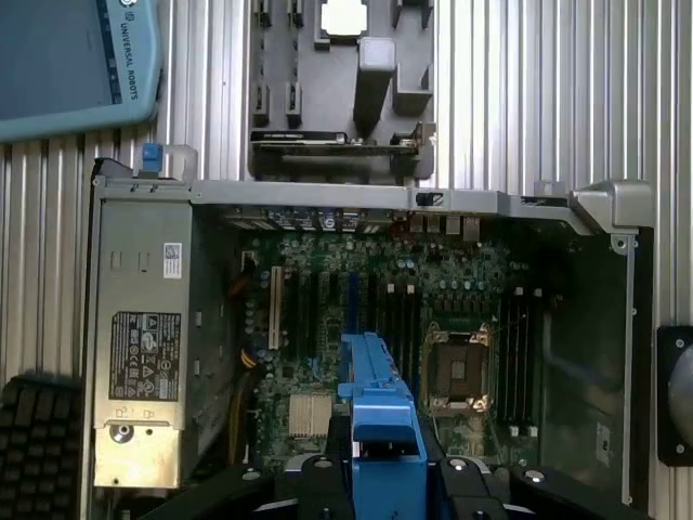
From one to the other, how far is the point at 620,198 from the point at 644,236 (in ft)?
0.11

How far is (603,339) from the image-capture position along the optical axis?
35.6cm

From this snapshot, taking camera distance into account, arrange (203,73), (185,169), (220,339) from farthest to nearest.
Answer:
(203,73)
(220,339)
(185,169)

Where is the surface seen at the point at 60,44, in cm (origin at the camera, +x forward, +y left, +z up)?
(44.3, 30.0, 23.2)

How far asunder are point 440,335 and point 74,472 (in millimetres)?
408

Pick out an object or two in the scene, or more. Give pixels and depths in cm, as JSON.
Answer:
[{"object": "blue rail", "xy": [378, 433], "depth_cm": 10.7}]

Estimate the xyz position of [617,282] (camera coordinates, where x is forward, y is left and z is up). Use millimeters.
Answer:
(330, -213, -13)

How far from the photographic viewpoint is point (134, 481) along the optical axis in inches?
12.13

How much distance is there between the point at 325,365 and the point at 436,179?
24.0cm

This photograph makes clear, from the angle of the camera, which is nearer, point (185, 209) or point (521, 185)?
point (185, 209)

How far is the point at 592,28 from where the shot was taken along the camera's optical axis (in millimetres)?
489

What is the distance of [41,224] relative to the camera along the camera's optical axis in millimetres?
475

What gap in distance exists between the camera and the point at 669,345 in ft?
1.58

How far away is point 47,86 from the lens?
0.44 m

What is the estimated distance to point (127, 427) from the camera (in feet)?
1.01

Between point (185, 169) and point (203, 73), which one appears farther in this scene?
point (203, 73)

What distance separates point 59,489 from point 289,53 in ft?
1.72

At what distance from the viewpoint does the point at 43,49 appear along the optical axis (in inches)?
17.46
